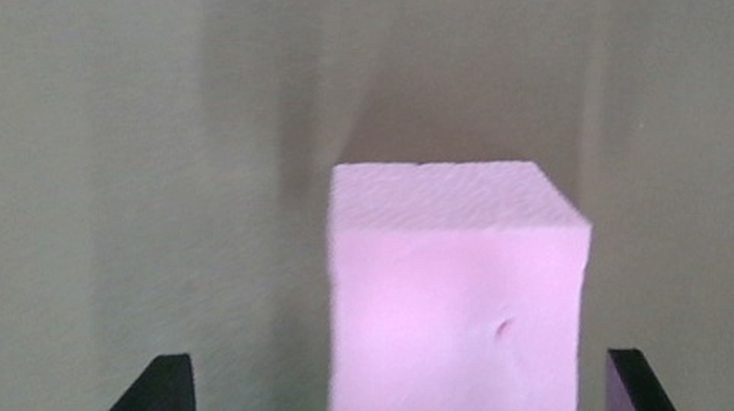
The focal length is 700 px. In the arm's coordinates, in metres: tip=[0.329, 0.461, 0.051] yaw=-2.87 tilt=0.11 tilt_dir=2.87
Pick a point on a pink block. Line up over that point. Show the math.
Pink block: at (455, 258)
Going straight down, the gripper lands at: (400, 363)
Offset right in the image: about 0.013 m
Offset up in the image: about 0.028 m
Image right, in the arm's axes = (cos(yaw), sin(yaw)) = (cos(-2.87), sin(-2.87)) = (-0.963, -0.268)
Image up, in the arm's axes = (-sin(yaw), cos(yaw)) = (0.268, -0.963)
Move = offset right * image right + offset up * image up = 0.013 * (-0.963, -0.268) + 0.028 * (0.268, -0.963) = (-0.005, -0.030) m
Goal = tip + move = (0.329, 0.461) + (-0.005, -0.030) = (0.324, 0.431) m
Length of the move = sqrt((-0.005)^2 + (-0.030)^2) = 0.030 m
Lined up before the move (within 0.02 m)? 0.030 >= 0.02, so no
